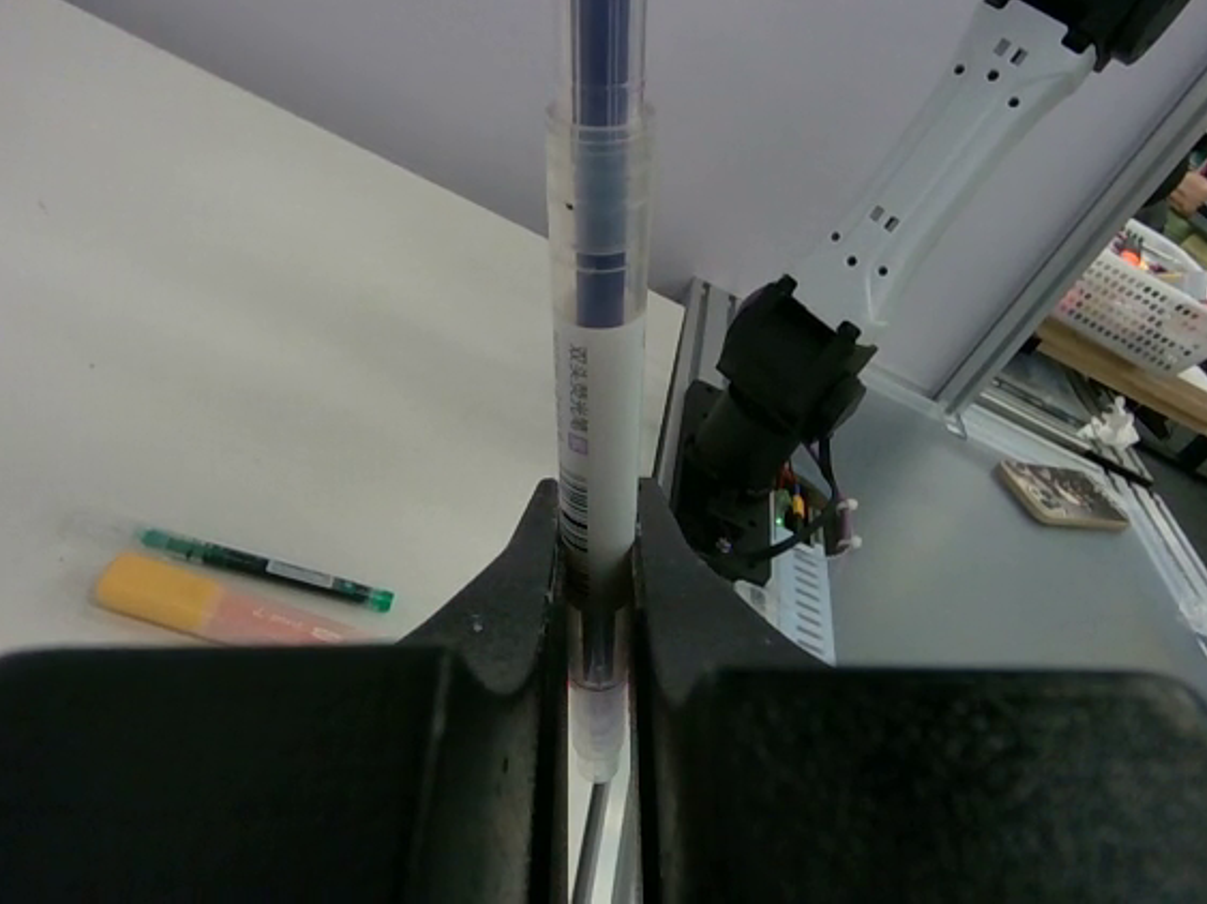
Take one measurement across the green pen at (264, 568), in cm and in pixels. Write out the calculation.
True size ≈ 11.6 cm
Opposite edges: (136, 534), (390, 602)
Size in pixels = sqrt((390 - 136)^2 + (602 - 534)^2) = 263 px
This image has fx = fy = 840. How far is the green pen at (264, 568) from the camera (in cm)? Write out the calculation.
Depth = focal length * true size / size in pixels = 840 * 11.6 / 263 = 37.0 cm
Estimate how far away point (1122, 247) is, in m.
1.10
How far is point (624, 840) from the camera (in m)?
0.36
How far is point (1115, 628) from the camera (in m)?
0.69
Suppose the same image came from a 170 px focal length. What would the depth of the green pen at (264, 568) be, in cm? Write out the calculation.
Depth = focal length * true size / size in pixels = 170 * 11.6 / 263 = 7.5 cm
